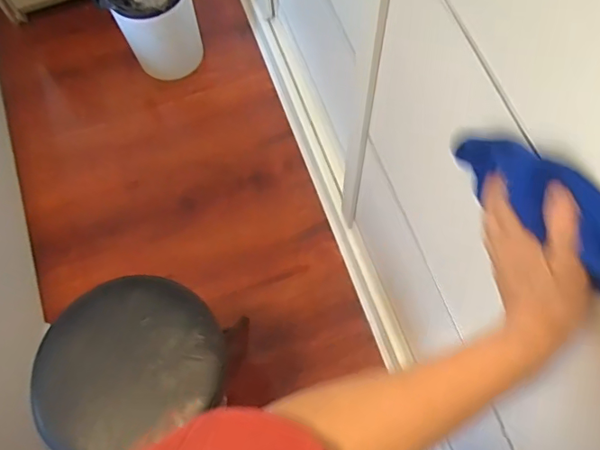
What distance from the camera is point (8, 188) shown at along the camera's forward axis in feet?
4.544

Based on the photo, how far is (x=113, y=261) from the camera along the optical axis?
1.507 m

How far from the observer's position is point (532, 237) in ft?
1.257

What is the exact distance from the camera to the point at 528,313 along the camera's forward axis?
14.36 inches

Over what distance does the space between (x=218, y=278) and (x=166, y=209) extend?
0.861 ft

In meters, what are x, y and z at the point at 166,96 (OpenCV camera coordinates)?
(-0.412, -0.395, 1.629)

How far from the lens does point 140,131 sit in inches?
62.36

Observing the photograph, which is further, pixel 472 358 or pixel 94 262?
pixel 94 262

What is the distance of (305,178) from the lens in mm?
1438

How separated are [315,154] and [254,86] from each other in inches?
13.82

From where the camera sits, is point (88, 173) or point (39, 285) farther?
point (88, 173)

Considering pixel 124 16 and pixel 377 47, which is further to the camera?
pixel 124 16

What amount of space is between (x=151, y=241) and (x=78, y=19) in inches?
29.46

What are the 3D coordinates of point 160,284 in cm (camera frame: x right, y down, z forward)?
(-22.9, 9.8, 86.5)

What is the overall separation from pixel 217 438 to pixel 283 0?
1350mm

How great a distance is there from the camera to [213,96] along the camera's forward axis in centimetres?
161.3

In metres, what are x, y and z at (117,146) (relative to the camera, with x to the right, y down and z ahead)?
(-0.538, -0.231, 1.559)

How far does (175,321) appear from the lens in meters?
0.846

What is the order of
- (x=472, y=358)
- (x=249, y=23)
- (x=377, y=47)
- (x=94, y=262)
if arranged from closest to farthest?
(x=472, y=358) → (x=377, y=47) → (x=94, y=262) → (x=249, y=23)

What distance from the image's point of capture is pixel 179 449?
0.922 ft

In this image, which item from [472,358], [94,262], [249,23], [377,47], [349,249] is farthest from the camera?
[249,23]

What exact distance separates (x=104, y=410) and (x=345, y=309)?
2.182ft

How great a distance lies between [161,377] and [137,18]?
1.043 m
